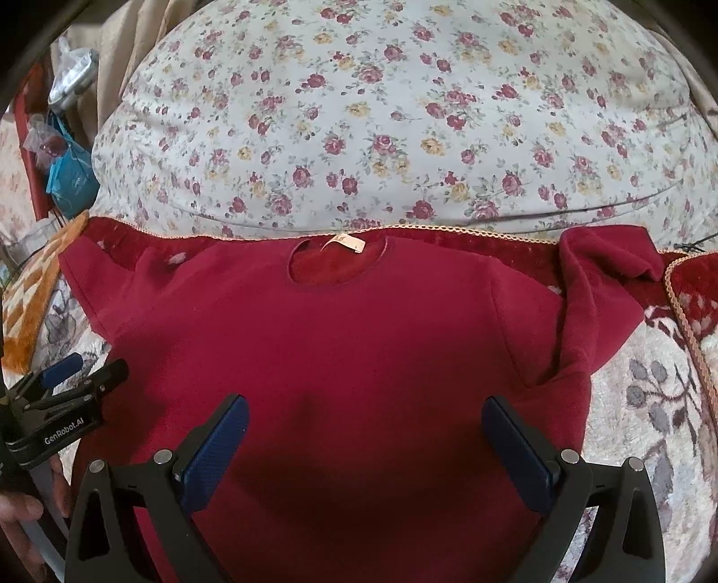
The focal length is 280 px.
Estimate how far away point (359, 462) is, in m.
0.128
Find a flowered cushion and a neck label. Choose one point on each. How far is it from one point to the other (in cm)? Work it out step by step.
Flowered cushion: at (404, 112), depth: about 26.2 cm
Neck label: at (346, 242), depth: about 27.9 cm
Offset in the image plane: about 18.2 cm
Depth offset = 27.9 - 26.2 = 1.7 cm
Total distance = sqrt(offset in the image plane^2 + depth offset^2) = sqrt(18.2^2 + 1.7^2) = 18.3 cm
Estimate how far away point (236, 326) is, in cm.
20.2
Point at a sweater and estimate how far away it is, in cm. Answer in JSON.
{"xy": [341, 341], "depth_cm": 18.6}
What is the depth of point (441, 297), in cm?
20.4
